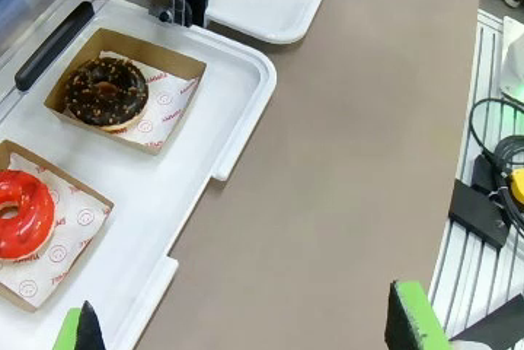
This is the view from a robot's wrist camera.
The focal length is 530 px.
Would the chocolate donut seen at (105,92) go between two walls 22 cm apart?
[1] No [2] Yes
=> 2
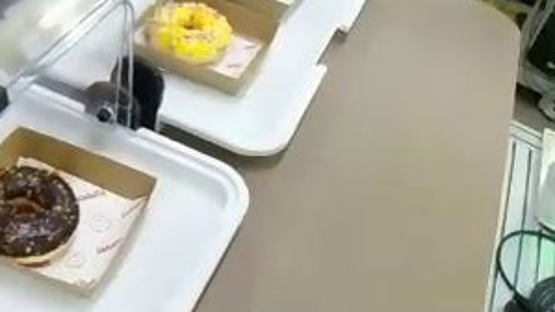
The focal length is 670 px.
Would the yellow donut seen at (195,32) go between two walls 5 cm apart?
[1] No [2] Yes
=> 1
